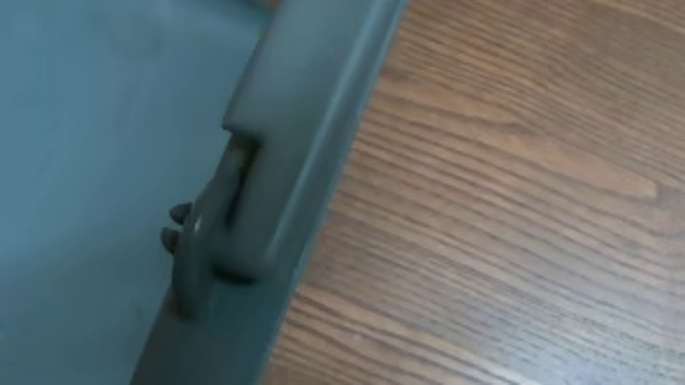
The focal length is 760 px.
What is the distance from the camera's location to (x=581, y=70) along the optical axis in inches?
15.84

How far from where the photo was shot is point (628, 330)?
0.37 m

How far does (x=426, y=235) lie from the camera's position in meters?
0.39

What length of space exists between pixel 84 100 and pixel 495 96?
0.21 metres

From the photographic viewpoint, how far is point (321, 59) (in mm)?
179

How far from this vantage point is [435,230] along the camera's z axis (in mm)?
386

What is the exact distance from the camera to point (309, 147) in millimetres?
173

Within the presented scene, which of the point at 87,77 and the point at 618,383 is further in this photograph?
the point at 87,77

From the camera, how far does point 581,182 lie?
387 mm

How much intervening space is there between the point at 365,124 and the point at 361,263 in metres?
0.07

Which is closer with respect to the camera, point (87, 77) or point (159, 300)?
point (159, 300)

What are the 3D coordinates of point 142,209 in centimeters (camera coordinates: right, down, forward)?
(-9.6, 1.0, 39.5)

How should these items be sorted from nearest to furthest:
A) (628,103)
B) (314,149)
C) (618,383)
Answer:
1. (314,149)
2. (618,383)
3. (628,103)

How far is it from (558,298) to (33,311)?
10.10 inches

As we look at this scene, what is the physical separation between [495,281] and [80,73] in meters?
0.23

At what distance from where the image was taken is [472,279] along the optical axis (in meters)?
0.38

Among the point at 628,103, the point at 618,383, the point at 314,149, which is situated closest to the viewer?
the point at 314,149

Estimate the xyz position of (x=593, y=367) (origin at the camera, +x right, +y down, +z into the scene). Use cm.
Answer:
(12.7, 8.9, 36.4)

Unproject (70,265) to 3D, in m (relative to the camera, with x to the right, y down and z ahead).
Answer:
(-0.129, 0.037, 0.391)

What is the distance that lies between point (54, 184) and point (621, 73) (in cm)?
29.7

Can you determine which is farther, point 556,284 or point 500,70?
point 500,70

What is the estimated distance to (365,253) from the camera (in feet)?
1.26

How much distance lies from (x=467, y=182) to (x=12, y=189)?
224mm
